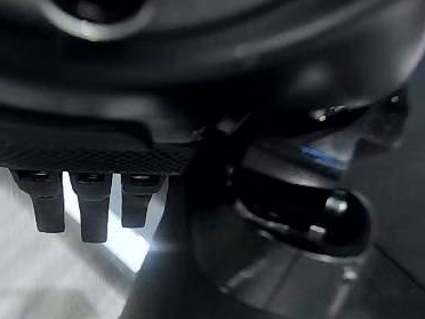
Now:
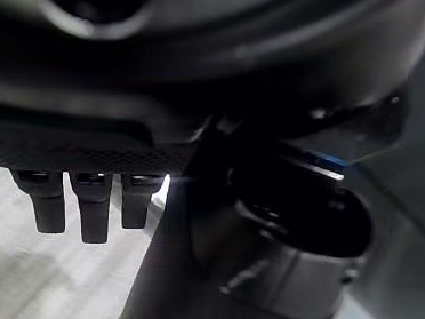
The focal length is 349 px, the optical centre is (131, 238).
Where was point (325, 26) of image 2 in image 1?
on the gripper
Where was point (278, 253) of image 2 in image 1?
on the gripper
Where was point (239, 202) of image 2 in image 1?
on the gripper
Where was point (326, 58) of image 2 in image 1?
on the gripper
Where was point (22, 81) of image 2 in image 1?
on the gripper
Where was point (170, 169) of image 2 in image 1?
on the gripper
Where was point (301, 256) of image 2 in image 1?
on the gripper
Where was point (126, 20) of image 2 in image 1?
on the gripper
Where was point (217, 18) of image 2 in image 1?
on the gripper
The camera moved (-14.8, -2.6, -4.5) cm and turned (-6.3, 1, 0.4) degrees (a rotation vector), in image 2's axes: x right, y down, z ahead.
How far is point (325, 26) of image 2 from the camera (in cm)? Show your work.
Match in image 1: it moves with the camera, so can't triangulate
Estimated depth ≈ 4.3 cm
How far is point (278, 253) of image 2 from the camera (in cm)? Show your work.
Match in image 1: it moves with the camera, so can't triangulate
Estimated depth ≈ 5.4 cm
